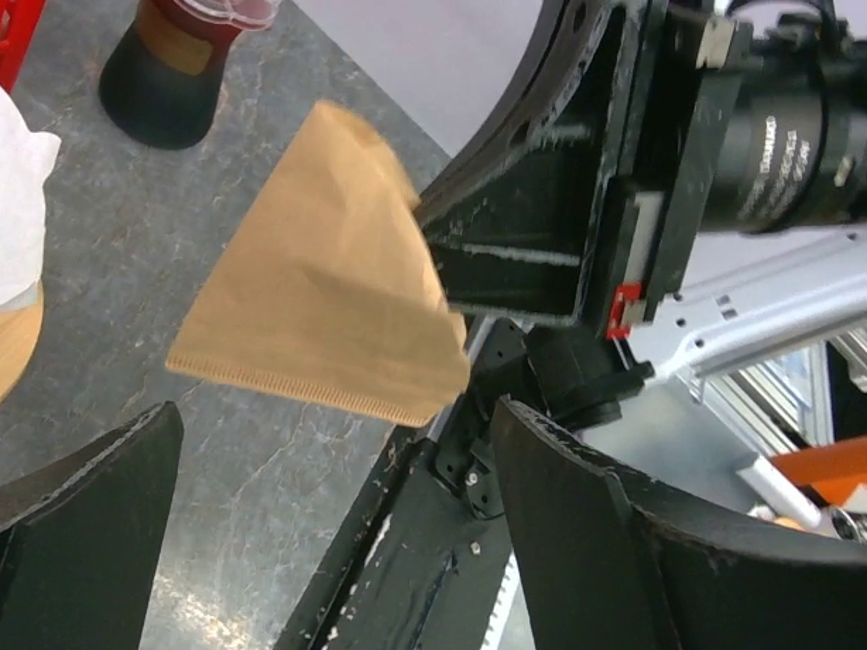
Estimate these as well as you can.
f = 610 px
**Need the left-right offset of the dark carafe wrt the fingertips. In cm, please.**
The left/right displacement of the dark carafe relative to the tool tip is 13 cm to the left.

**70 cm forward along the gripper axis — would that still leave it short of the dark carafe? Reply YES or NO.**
NO.

